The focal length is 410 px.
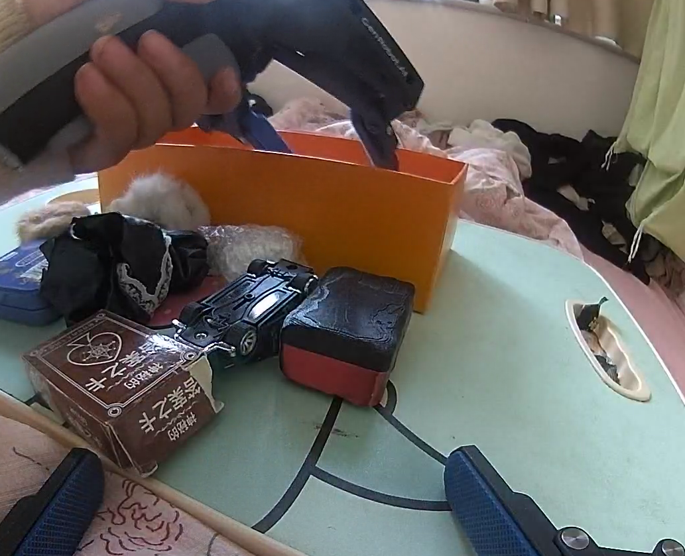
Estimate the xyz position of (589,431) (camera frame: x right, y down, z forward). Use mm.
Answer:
(112, 61, 148)

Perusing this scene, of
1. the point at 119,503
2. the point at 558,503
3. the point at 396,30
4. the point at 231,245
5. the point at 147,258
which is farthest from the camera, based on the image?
the point at 396,30

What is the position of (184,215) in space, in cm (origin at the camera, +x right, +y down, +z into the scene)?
(-8.9, -3.8, 22.0)

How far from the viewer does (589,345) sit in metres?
0.22

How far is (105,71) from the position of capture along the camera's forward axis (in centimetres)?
11.1

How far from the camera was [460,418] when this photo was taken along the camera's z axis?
14.7 cm

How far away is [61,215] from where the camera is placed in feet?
0.73

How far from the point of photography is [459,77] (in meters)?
1.29

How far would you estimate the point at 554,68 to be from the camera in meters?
1.16

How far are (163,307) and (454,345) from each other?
5.42 inches

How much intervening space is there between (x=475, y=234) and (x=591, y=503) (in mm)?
285

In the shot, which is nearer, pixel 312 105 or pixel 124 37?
pixel 124 37

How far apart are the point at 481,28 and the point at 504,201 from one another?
902 mm

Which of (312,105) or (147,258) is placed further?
(312,105)

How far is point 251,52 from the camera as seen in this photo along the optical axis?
0.15m

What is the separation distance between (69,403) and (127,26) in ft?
0.43

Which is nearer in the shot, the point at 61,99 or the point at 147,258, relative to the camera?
the point at 61,99

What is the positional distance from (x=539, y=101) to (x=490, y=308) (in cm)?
134.1

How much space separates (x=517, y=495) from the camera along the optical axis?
0.276 feet

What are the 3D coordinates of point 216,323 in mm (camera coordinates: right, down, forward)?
(-46, 16, 144)

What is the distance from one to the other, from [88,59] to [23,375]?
127 mm

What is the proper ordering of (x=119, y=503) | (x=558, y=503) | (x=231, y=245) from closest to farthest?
(x=119, y=503) → (x=558, y=503) → (x=231, y=245)

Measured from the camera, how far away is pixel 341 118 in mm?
1314
